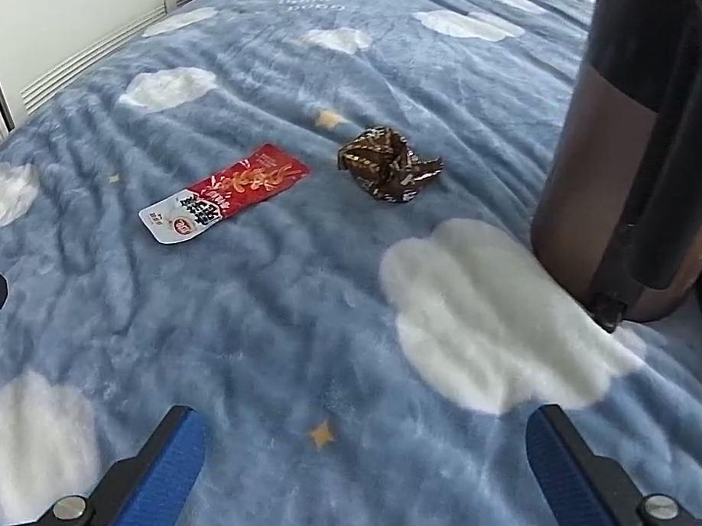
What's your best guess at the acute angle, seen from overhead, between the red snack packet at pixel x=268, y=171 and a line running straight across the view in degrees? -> 41
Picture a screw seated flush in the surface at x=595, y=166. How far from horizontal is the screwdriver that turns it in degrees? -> 2
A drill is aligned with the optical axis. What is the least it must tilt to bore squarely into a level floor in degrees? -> 43
